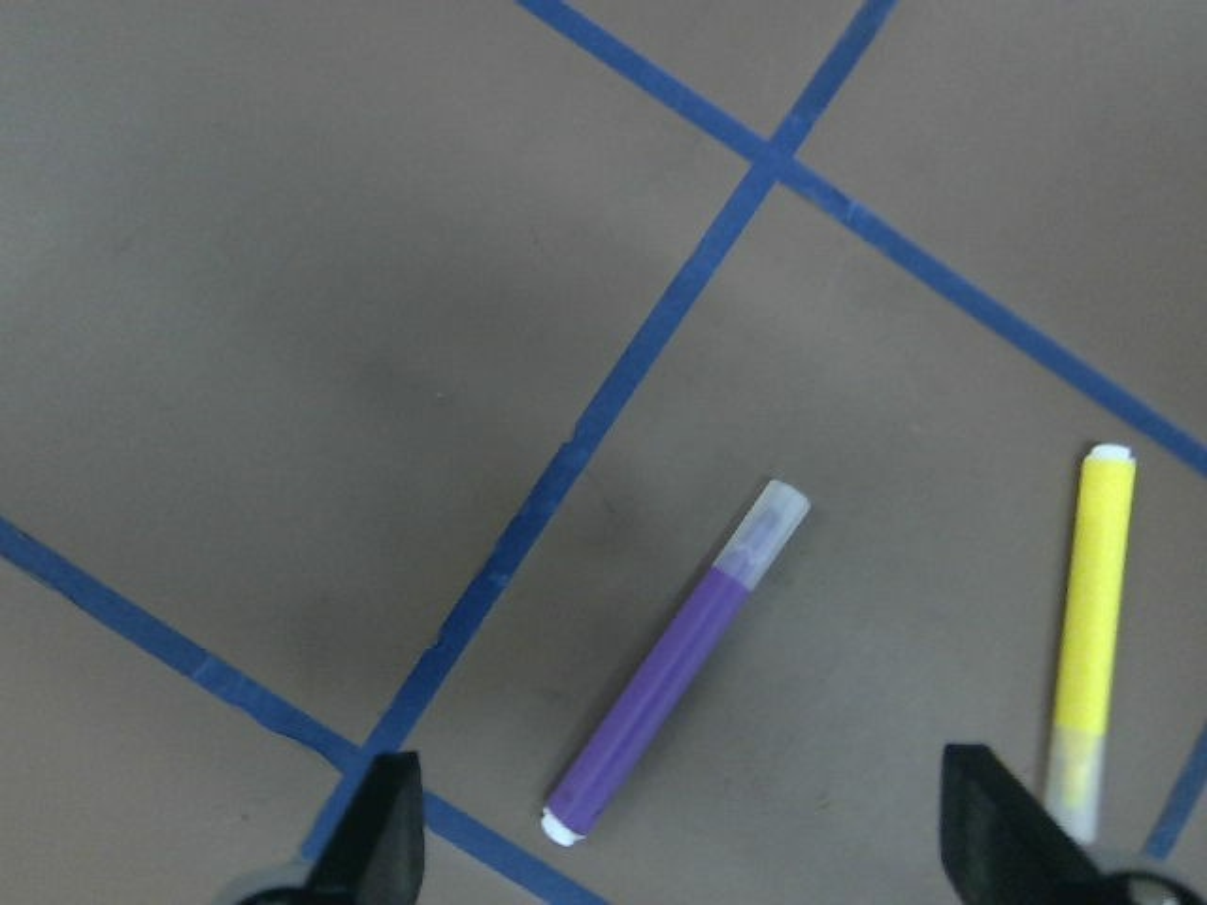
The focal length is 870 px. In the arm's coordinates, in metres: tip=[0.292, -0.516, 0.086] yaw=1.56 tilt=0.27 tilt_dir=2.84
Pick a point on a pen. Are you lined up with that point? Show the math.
Pen: pixel (676, 683)
Spot straight below the gripper: (629, 698)
Gap right in the picture ≈ 0.014 m
Gap up in the picture ≈ 0.004 m
Picture right, in the arm's axes = (cos(yaw), sin(yaw)) = (cos(1.56), sin(1.56)) = (0.011, 1.000)
Picture up, in the arm's axes = (-sin(yaw), cos(yaw)) = (-1.000, 0.011)
Move = gap right · picture right + gap up · picture up = 0.014 · (0.011, 1.000) + 0.004 · (-1.000, 0.011) = (-0.004, 0.014) m
Target = tip + move = (0.292, -0.516) + (-0.004, 0.014) = (0.288, -0.502) m
Distance to move = √((-0.004)² + 0.014²) = 0.015 m
Lined up (within 0.02 m)? 0.015 < 0.02, so yes
